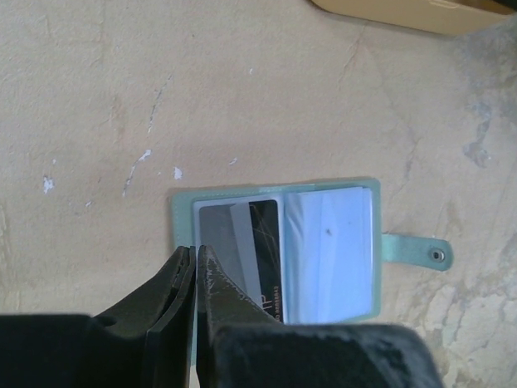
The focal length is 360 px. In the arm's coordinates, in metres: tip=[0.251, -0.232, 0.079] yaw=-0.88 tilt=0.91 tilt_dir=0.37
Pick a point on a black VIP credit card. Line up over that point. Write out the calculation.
Black VIP credit card: at (262, 208)
Going straight down, the gripper lands at: (160, 237)
Error right in the image: about 0.064 m
Error up in the image: about 0.017 m
Image right, in the arm's axes = (cos(yaw), sin(yaw)) = (cos(-0.88), sin(-0.88)) = (0.637, -0.771)
Image up, in the arm's axes = (-sin(yaw), cos(yaw)) = (0.771, 0.637)
Move = error right * image right + error up * image up = 0.064 * (0.637, -0.771) + 0.017 * (0.771, 0.637) = (0.054, -0.039) m
New position = tip + move = (0.251, -0.232) + (0.054, -0.039) = (0.305, -0.271) m
Length of the move = sqrt(0.054^2 + (-0.039)^2) = 0.067 m
Already lined up (within 0.02 m)? 0.067 >= 0.02, so no
